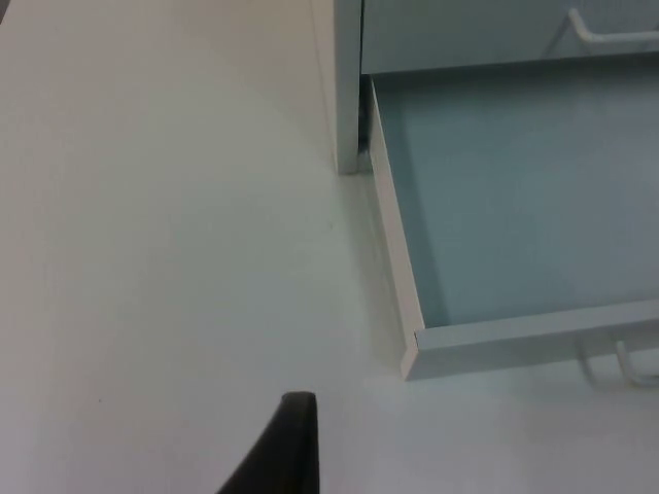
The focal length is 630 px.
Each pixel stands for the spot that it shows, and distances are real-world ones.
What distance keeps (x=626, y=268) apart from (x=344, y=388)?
208 millimetres

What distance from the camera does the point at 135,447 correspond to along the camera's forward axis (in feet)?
1.215

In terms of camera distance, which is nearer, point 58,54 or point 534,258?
point 534,258

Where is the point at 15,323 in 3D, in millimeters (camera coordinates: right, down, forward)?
(-205, 42, 411)

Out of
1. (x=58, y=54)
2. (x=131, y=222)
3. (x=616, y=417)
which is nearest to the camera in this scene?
(x=616, y=417)

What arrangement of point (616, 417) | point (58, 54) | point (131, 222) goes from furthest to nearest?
point (58, 54)
point (131, 222)
point (616, 417)

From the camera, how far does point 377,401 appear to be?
38.3cm

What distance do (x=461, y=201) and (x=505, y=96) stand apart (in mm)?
105

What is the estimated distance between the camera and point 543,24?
372mm

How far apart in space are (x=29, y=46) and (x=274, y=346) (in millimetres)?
355

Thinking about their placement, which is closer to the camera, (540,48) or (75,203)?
(540,48)

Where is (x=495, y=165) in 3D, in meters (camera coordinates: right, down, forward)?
(0.120, -0.069, 0.471)

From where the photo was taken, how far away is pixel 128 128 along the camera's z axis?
1.629 feet

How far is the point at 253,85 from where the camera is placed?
520 mm

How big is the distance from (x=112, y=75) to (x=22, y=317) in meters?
0.221

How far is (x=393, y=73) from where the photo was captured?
1.295ft

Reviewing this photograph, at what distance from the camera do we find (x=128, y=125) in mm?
498

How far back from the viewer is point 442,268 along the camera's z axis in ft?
1.406

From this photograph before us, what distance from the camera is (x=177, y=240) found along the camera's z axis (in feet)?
1.455

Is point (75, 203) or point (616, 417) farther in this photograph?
point (75, 203)

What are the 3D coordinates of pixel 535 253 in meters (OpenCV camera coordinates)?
(0.139, -0.003, 0.435)

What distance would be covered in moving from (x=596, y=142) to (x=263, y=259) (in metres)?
0.265

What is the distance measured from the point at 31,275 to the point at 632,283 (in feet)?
1.319
